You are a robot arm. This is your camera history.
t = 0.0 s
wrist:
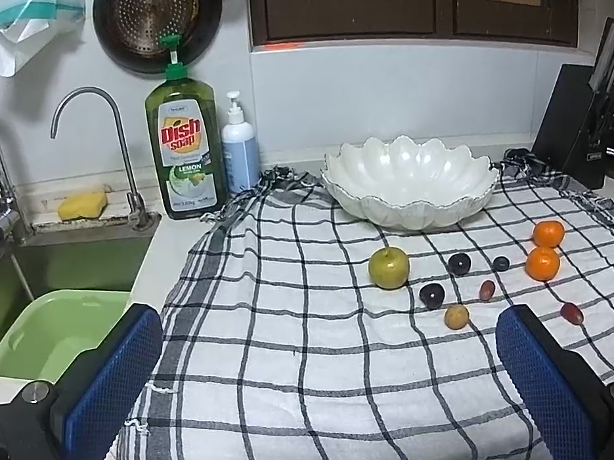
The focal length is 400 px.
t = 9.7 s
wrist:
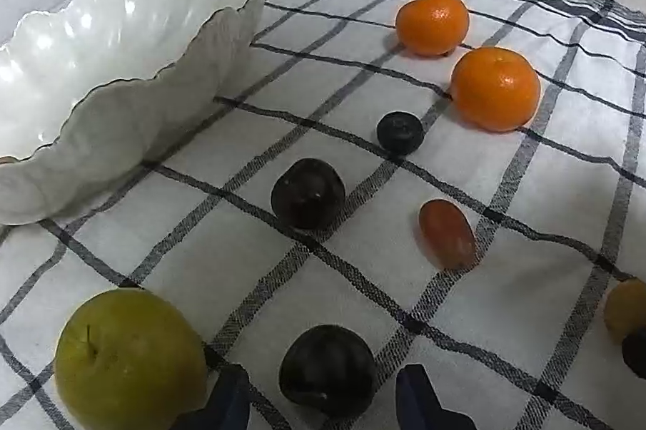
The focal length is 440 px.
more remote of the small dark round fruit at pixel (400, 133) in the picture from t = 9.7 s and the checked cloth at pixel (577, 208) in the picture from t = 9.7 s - The small dark round fruit
